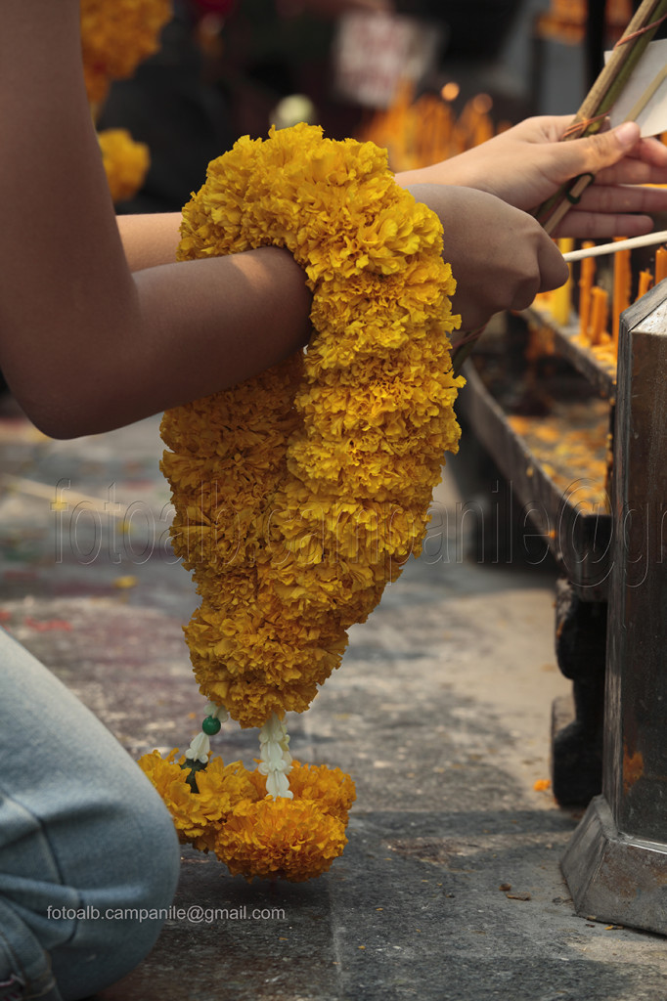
the large yellow flower garland at (308, 461) distance to camera: 1.1 m
the yellow candle at (621, 288) depth from viewpoint: 1.5 m
the blurred yellow flower at (123, 162) depth (from camera): 2.1 m
the spot at (443, 782) vs the spot at (1, 52) nearer: the spot at (1, 52)
